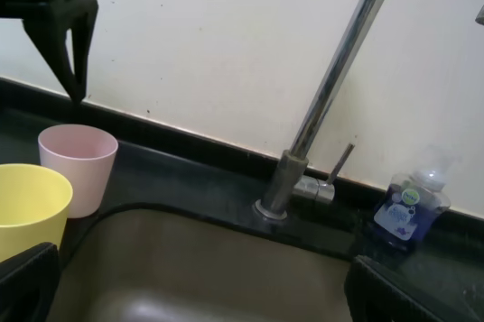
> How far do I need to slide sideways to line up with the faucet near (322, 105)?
Right 5.8 inches.
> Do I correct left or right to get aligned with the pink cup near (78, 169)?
Left.
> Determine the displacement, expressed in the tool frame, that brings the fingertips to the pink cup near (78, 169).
Left 5.0 inches; down 2.6 inches; forward 7.1 inches.
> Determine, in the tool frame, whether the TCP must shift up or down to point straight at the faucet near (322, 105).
Down.
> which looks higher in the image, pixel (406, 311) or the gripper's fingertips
The gripper's fingertips.
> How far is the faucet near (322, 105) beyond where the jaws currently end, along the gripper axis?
11.9 inches.
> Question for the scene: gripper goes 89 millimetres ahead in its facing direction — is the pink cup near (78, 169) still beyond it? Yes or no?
Yes.
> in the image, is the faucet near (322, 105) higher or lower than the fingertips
Higher.
